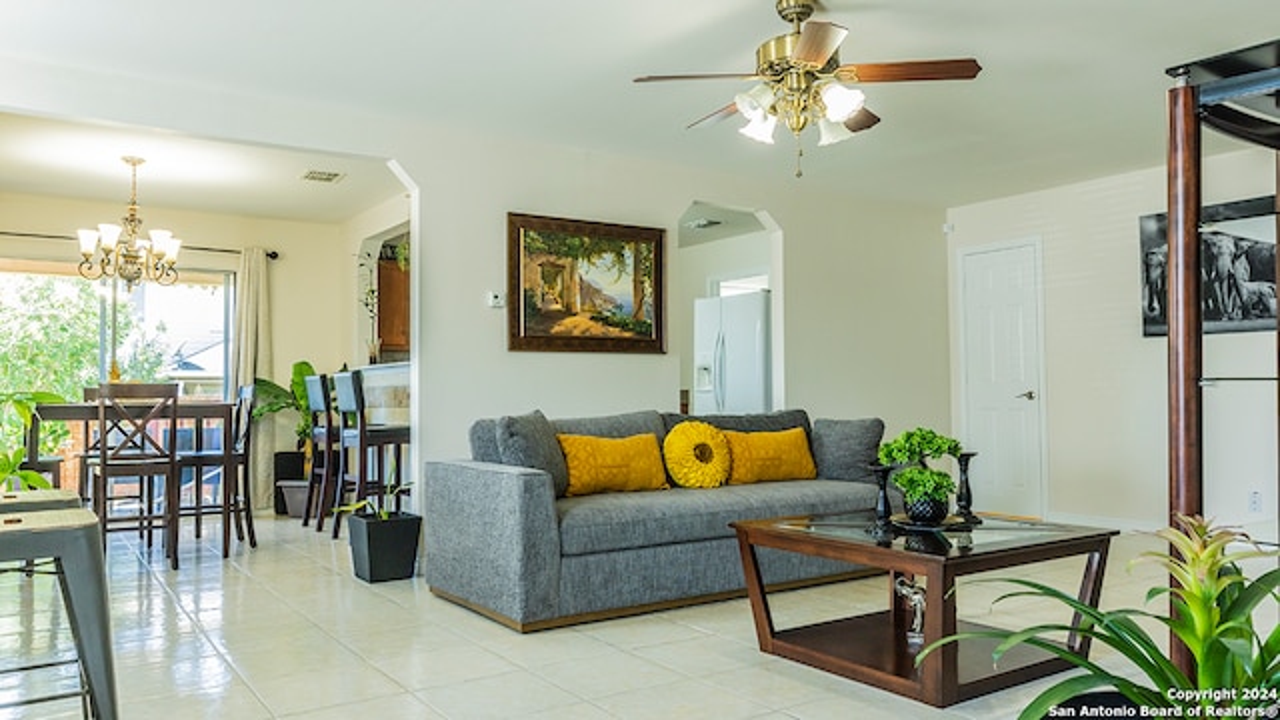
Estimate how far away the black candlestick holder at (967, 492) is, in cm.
329.1
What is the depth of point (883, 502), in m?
3.199
